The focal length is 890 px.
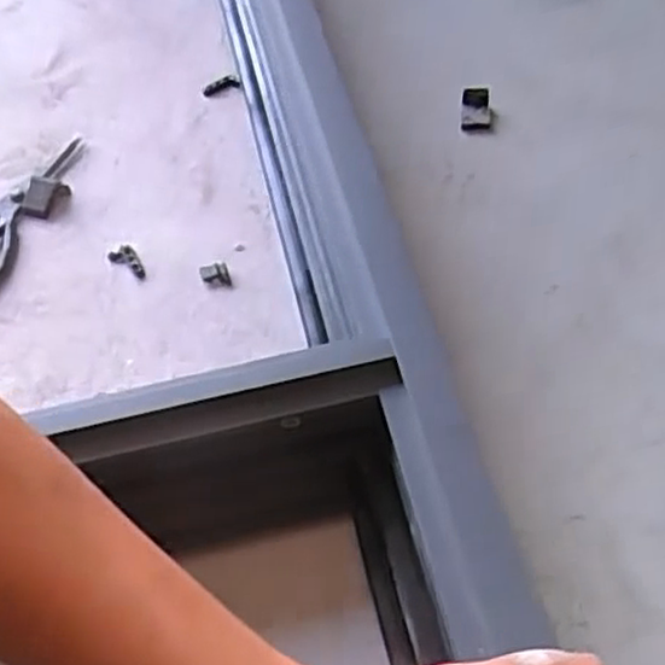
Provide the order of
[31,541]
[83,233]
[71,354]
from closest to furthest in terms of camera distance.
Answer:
[31,541] → [71,354] → [83,233]

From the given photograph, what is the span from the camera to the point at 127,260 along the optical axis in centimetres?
58.7

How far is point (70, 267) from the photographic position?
0.589 metres

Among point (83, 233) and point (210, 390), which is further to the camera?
point (83, 233)

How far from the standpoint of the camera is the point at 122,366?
534mm

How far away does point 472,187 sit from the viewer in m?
0.602

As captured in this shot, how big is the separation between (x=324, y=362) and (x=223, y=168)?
0.257m

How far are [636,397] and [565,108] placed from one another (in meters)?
0.260

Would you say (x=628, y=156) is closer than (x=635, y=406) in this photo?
No

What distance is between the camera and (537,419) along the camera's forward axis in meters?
0.483

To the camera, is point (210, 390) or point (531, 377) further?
point (531, 377)

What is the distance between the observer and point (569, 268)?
54.7 cm

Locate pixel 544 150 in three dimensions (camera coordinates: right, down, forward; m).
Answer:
(0.148, -0.127, 0.621)

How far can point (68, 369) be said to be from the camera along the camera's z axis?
535 mm

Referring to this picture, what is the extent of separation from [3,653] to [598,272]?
0.404 meters

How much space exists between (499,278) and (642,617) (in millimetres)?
219

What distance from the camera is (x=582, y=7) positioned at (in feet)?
2.404

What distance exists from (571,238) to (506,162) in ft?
0.270

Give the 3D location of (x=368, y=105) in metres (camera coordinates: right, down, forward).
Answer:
(0.028, -0.175, 0.692)

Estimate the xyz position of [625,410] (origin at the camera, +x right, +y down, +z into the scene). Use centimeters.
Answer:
(16.0, 4.3, 47.9)

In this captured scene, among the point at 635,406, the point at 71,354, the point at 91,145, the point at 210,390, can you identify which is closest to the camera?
the point at 210,390

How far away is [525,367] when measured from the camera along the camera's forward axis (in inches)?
19.92

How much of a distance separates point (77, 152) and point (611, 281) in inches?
15.55
